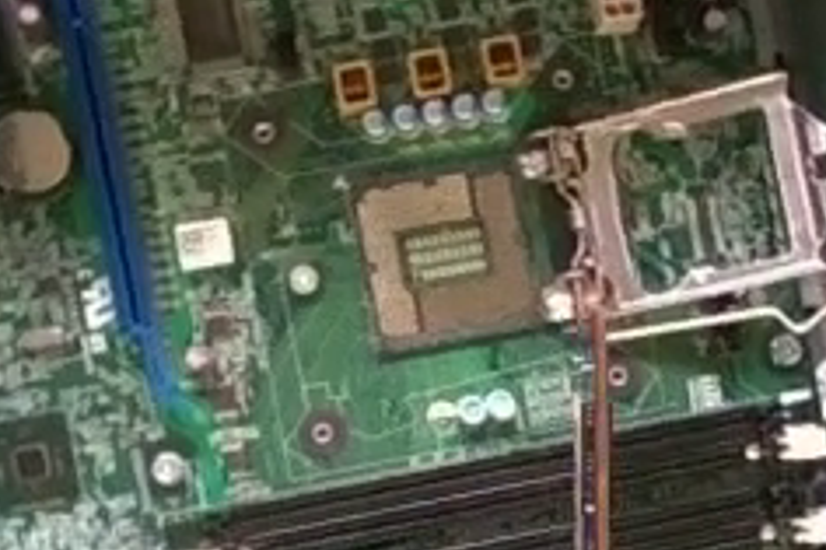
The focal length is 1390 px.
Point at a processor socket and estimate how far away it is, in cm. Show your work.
Position in the image: (442, 246)
Edge pixels: (367, 271), (530, 245)
Span in pixels = √((530 − 367)² + (271 − 245)²) = 165 px
Physical span ≈ 4.0 cm
Distance = focal length × physical span ÷ span in pixels = 1390 × 4.0 ÷ 165 = 33.7 cm
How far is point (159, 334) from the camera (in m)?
0.34
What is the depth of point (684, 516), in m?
0.34
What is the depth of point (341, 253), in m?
0.34
